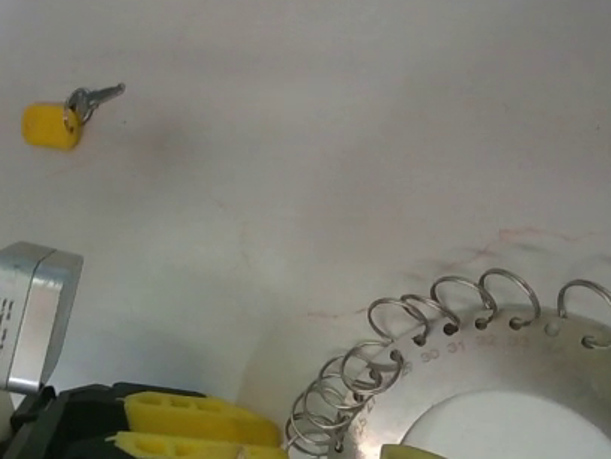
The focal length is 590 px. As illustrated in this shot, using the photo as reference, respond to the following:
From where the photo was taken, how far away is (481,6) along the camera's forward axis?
8.00 inches

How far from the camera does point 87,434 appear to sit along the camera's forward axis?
216 millimetres

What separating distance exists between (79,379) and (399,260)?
0.616ft

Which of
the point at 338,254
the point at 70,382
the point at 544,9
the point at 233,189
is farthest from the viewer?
the point at 70,382

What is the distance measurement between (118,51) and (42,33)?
6.0 centimetres

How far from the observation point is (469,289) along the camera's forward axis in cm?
20.3

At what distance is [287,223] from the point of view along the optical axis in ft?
0.79

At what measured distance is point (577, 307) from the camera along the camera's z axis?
0.19 meters

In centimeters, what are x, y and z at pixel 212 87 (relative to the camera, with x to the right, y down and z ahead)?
(-4.1, -6.2, 26.0)

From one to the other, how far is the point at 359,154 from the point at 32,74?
7.98 inches

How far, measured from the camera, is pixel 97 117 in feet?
0.97

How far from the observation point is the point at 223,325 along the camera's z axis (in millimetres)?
256

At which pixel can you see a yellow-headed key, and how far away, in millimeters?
[51,124], 305 millimeters

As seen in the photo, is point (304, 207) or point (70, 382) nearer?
point (304, 207)

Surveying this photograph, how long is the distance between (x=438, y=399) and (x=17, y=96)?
0.28 metres

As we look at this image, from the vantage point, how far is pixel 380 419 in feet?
0.72

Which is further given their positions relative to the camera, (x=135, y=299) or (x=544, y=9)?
(x=135, y=299)

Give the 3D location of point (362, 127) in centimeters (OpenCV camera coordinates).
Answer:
(2.1, -3.8, 22.4)
